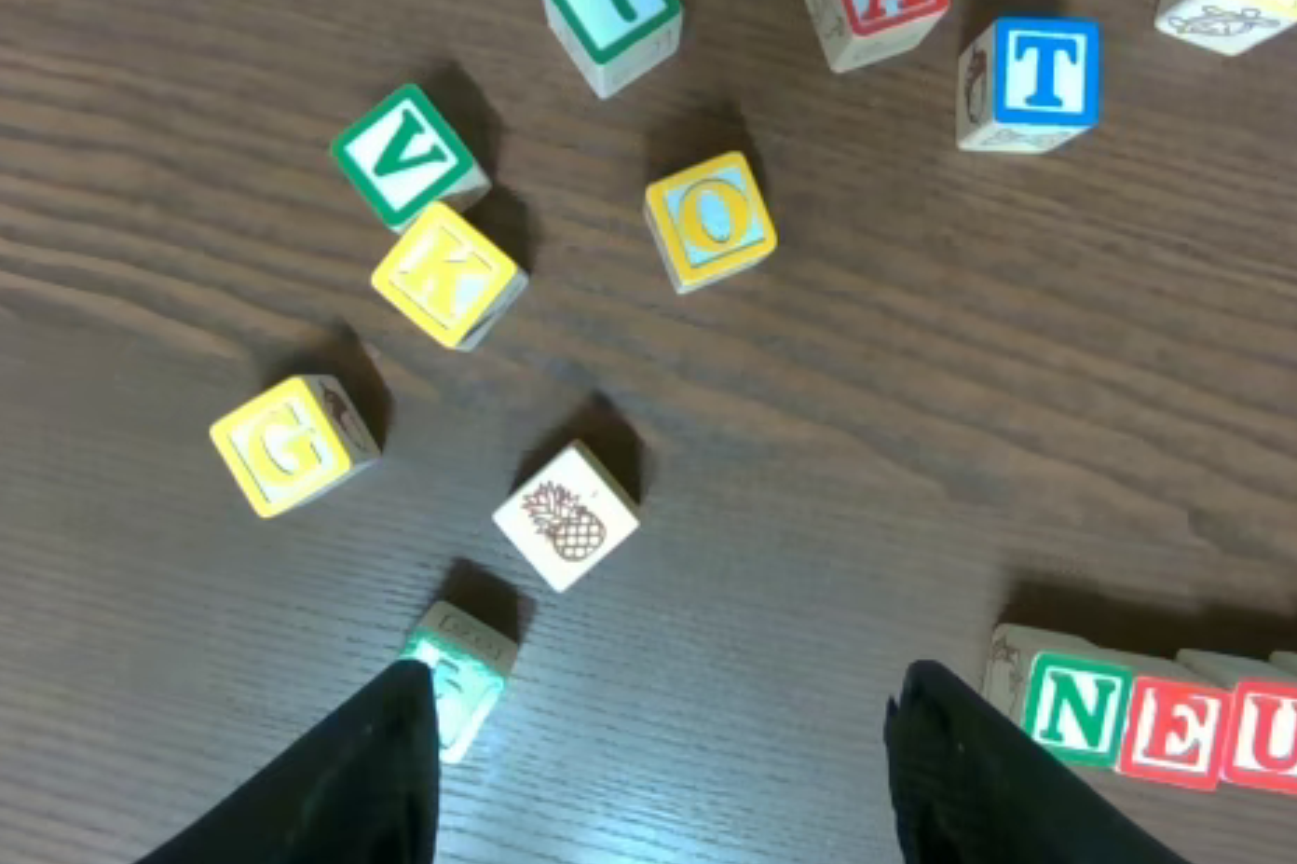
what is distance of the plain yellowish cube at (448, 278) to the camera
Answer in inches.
9.8
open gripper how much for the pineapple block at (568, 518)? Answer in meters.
0.033
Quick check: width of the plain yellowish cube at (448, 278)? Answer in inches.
1.3
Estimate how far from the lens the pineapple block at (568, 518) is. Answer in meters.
0.252
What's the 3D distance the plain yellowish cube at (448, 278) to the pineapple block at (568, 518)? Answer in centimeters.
7.4
